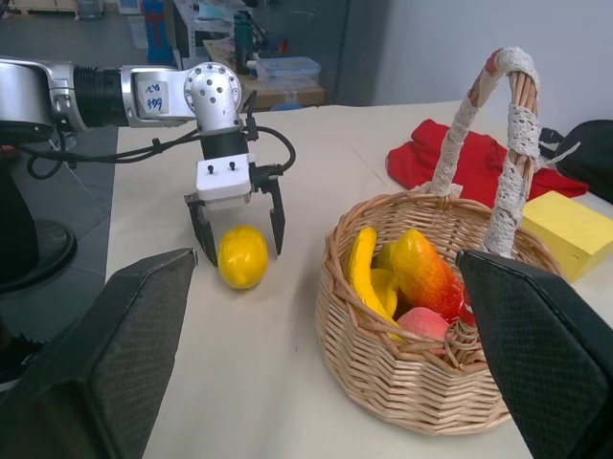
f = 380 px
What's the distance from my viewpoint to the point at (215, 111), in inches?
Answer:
13.7
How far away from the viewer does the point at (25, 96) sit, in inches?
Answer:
12.4
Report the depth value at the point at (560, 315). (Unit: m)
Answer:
0.064
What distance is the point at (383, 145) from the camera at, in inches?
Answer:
26.5
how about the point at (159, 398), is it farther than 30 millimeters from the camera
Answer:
yep
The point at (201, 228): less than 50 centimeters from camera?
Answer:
yep
